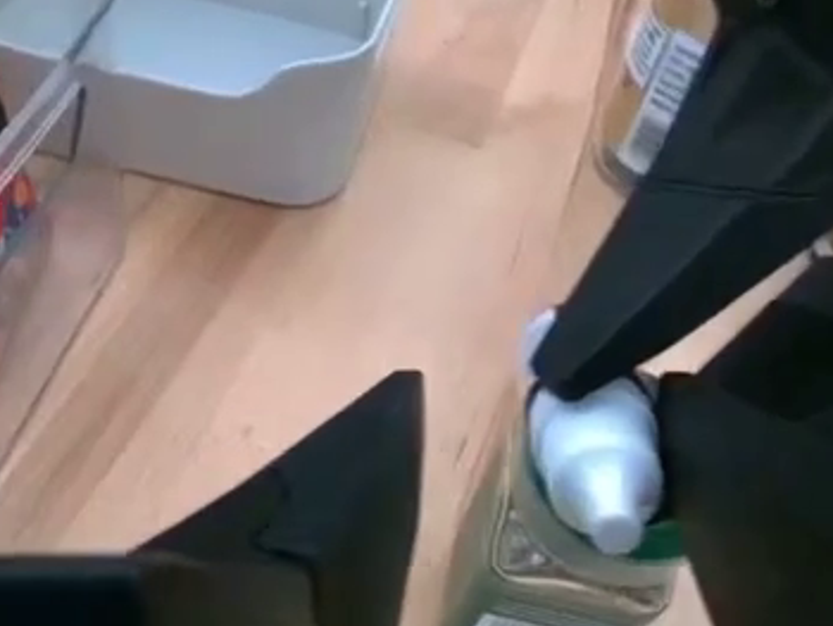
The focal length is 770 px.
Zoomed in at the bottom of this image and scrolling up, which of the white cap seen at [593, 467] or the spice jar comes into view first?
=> the spice jar
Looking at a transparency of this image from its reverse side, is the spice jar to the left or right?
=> left
